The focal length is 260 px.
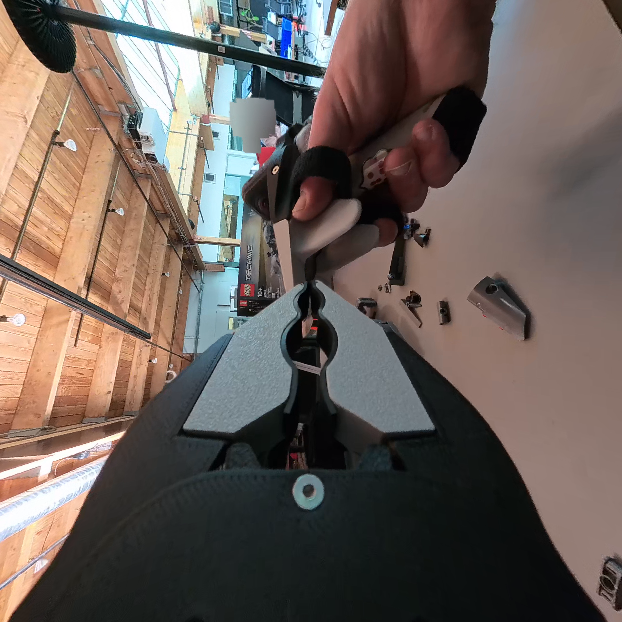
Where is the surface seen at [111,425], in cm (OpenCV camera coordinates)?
(-274.6, 158.2, 359.4)

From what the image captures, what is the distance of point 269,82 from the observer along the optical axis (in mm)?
2102

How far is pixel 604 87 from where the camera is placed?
0.156m

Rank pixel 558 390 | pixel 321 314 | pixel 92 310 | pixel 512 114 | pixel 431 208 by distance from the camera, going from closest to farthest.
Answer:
pixel 321 314
pixel 558 390
pixel 512 114
pixel 431 208
pixel 92 310

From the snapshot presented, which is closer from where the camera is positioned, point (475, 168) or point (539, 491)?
point (539, 491)

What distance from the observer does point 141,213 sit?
16.387 feet

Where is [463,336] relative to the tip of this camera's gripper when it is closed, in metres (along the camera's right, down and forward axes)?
(0.149, 0.041, 0.104)

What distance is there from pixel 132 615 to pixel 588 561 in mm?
245

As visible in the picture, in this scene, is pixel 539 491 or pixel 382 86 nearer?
pixel 382 86

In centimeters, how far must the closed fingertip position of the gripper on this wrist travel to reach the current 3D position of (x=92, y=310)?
418.7

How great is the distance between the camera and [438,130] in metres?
0.143

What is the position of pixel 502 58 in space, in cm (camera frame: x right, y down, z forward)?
(16.5, -21.8, 22.5)

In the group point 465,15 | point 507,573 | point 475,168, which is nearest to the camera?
point 507,573

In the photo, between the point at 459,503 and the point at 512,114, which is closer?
the point at 459,503

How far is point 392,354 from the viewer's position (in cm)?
8.6

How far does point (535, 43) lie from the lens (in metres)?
0.197

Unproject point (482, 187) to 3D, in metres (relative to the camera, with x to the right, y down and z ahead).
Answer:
(0.157, -0.113, 0.240)

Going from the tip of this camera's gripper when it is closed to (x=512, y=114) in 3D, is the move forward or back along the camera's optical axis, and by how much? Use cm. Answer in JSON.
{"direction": "forward", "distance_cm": 6.2}

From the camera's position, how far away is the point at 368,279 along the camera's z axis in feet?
1.595

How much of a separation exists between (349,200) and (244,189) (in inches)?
5.78

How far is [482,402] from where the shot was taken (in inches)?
9.06

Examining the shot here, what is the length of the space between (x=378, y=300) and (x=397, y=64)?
0.328 metres

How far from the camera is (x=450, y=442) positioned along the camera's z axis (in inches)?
2.41

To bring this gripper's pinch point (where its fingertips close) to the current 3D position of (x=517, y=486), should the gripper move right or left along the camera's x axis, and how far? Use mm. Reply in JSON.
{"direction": "right", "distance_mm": 42}

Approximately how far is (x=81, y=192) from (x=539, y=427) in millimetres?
5060

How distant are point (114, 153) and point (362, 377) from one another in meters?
5.286

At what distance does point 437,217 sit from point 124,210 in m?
6.026
